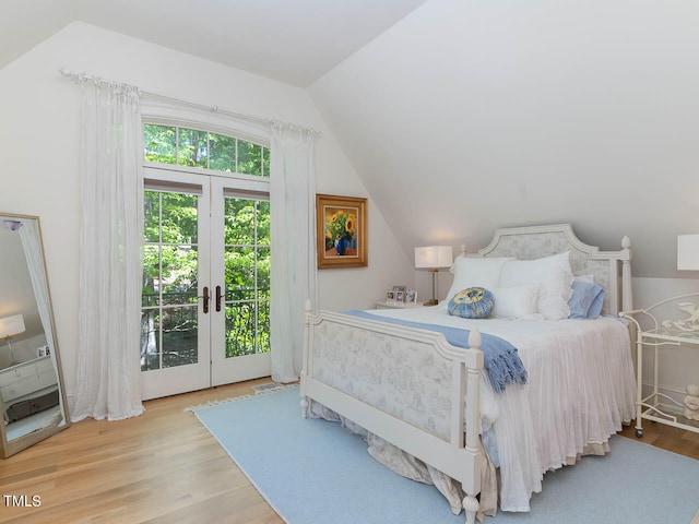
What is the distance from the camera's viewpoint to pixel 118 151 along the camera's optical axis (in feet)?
10.2

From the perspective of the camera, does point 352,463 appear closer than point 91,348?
Yes

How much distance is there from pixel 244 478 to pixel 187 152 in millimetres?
2809

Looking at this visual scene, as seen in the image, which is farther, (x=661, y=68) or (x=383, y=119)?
(x=383, y=119)

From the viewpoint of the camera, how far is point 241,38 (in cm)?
324

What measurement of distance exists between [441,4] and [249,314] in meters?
3.12

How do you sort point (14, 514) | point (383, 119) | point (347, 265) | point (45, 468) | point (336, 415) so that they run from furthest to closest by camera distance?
point (347, 265) → point (383, 119) → point (336, 415) → point (45, 468) → point (14, 514)

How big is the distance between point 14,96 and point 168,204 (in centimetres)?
125

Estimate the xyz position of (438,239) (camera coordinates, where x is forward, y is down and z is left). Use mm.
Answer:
(4594, -263, -1045)

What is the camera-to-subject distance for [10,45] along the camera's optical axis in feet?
8.48

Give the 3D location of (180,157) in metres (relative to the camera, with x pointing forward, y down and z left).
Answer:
(3.59, -0.96, 1.55)

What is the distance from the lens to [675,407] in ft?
10.1

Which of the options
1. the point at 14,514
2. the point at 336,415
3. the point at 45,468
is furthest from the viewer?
the point at 336,415

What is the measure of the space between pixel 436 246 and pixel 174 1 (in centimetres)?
323

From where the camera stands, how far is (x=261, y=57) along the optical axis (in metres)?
3.56

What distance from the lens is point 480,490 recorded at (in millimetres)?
1816

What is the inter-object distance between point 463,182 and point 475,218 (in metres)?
0.48

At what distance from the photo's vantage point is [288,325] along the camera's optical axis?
3.98 metres

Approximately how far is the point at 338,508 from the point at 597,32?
2.97m

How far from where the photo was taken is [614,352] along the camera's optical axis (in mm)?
2756

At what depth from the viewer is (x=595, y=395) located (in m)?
2.51

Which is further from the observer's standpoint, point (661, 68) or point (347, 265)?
point (347, 265)

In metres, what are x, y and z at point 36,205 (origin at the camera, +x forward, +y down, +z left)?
(2.91, -0.42, 2.33)
